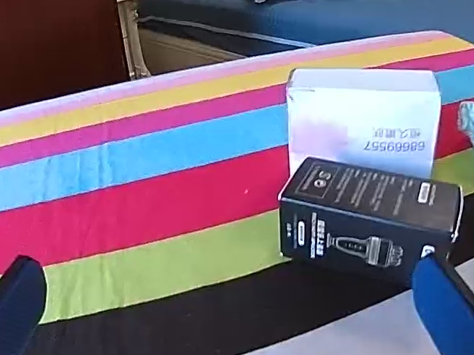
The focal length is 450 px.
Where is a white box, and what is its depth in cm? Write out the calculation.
Location: (363, 121)
Edge pixels: (287, 120), (439, 124)
Size in the image = √((439 - 287)² + (124 - 120)²) = 152 px
Real size ≈ 9.0 cm
Distance = focal length × real size / size in the image = 450 × 9.0 / 152 = 26.6 cm
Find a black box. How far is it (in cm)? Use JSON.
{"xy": [366, 220], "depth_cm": 19.3}
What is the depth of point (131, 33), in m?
1.691
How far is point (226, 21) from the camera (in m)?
1.488
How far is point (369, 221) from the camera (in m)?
0.192
